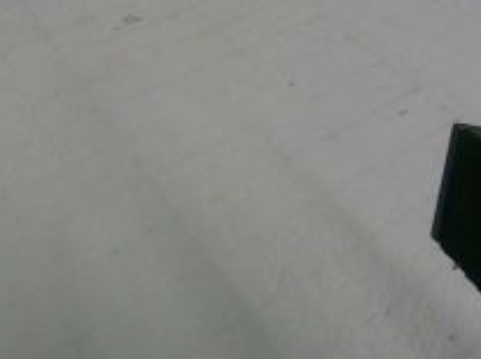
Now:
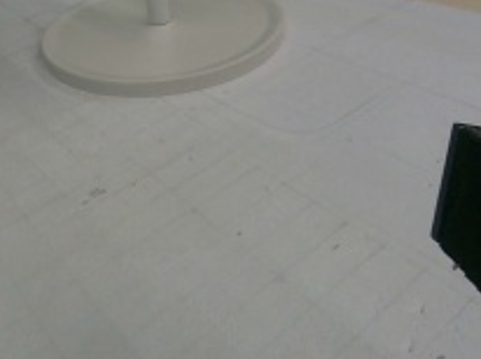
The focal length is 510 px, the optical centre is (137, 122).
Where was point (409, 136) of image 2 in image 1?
out of view
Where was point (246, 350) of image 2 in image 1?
[285, 205]
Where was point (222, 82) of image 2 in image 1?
out of view
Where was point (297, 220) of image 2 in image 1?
[361, 77]
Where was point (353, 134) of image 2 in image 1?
out of view
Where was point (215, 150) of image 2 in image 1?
out of view
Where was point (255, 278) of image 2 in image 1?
[304, 132]
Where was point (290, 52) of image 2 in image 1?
out of view
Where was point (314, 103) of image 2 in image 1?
out of view
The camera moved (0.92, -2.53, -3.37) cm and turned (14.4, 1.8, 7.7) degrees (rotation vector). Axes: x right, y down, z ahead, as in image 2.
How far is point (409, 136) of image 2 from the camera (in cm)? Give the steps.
Match in image 1: out of view, so can't triangulate
Depth by eye ≈ 29.0 cm
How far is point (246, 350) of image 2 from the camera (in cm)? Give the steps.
Match in image 1: (285, 205)
Lens distortion: small
Corrected for the turn = (285, 205) rotated by (-14.4, -1.8, -7.7) degrees = (297, 322)
Shift in x = 297 - 246 = 51 px
Pixels from centre = 297 - 137 = 160 px
Depth = (focal length × move right - pixels from centre × move ahead) / shift = (510 × 0.92 - 160 × (-3.37)) / 51 = (469.2 - (-539.2)) / 51 = 1008.4 / 51 = 19.8 cm
